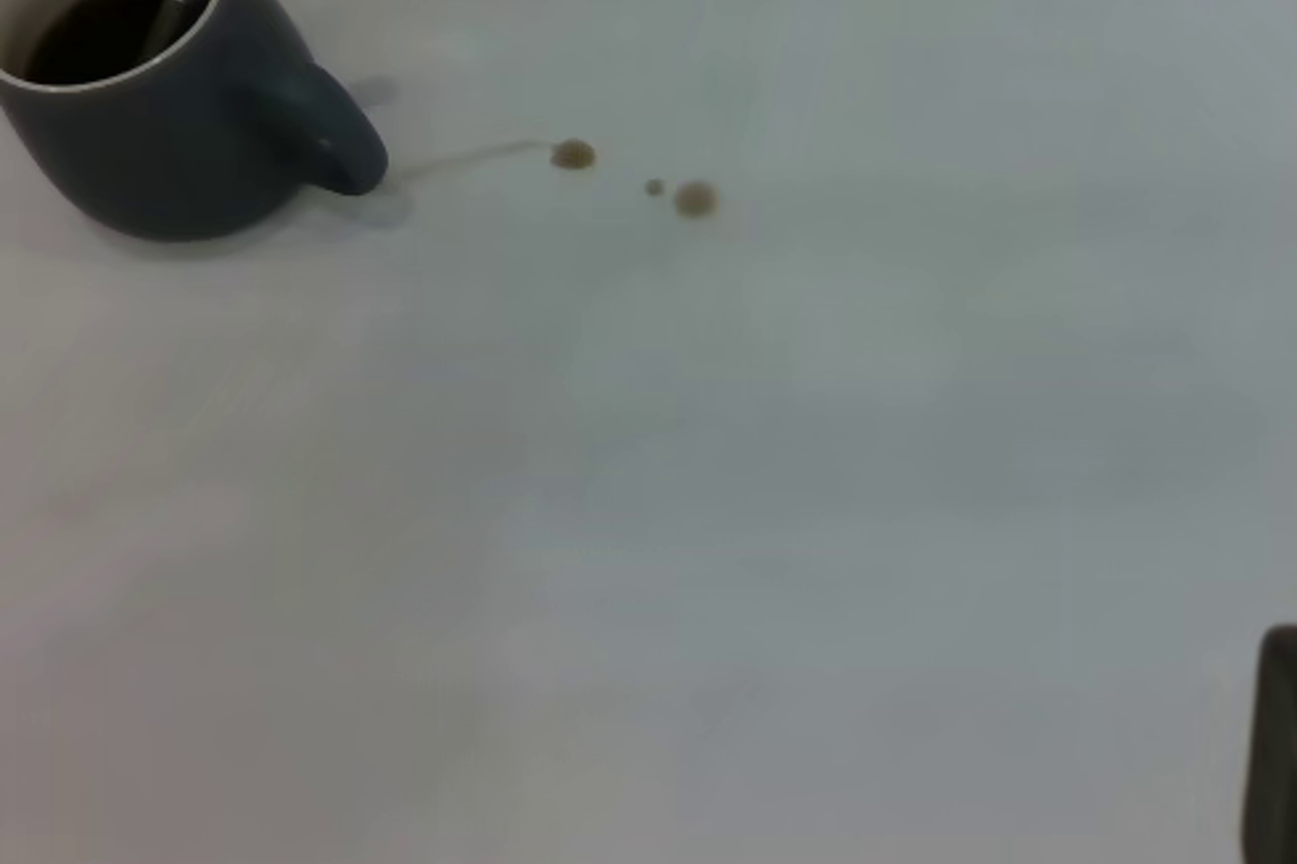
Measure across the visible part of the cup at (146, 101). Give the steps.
Physical size ≈ 9.2 cm
Edge pixels: (51, 176), (276, 1)
Apparent size = √((276 - 51)² + (176 - 1)²) = 285 px
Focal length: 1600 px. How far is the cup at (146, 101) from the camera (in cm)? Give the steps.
Depth = focal length × physical size / apparent size = 1600 × 9.2 / 285 = 51.6 cm
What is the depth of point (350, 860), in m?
0.456
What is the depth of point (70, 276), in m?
0.556
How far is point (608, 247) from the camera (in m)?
0.558
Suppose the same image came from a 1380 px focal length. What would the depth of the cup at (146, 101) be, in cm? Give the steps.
Depth = focal length × physical size / apparent size = 1380 × 9.2 / 285 = 44.5 cm
